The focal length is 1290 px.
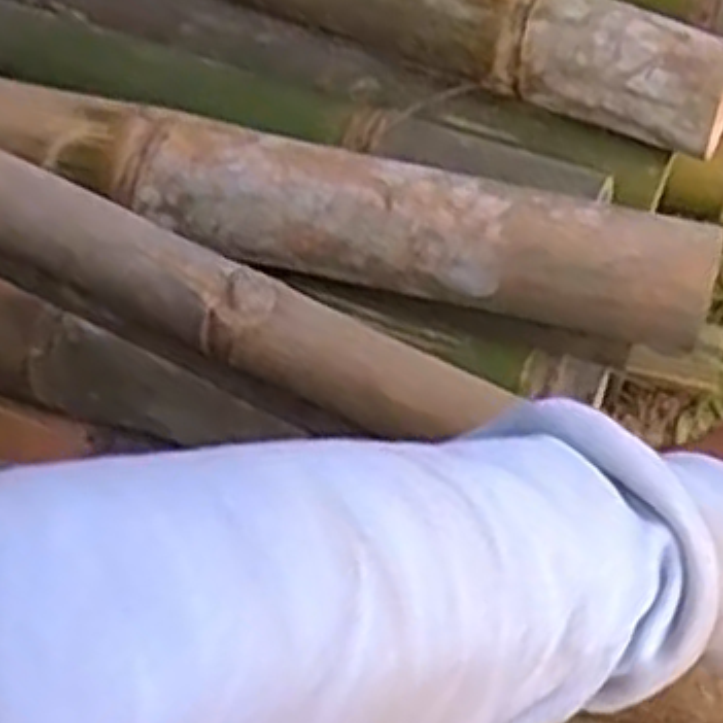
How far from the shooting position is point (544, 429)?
395 millimetres

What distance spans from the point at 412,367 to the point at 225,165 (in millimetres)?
188

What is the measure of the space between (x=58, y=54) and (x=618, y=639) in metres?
0.551

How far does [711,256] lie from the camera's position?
2.010 feet

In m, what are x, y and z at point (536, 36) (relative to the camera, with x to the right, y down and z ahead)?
(0.092, -0.169, 0.675)

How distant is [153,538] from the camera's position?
0.274 metres

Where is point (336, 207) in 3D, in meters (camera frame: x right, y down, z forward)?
(-0.011, -0.075, 0.634)

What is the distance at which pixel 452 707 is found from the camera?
33.8cm

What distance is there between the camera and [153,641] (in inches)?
10.46

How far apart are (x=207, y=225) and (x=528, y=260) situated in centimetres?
16.1

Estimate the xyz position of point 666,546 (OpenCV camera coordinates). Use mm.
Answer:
(90, 55, 373)

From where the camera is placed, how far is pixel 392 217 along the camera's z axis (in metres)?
0.628

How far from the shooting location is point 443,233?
62.1 cm

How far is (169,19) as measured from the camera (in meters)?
0.763

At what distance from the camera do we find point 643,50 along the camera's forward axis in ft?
2.169
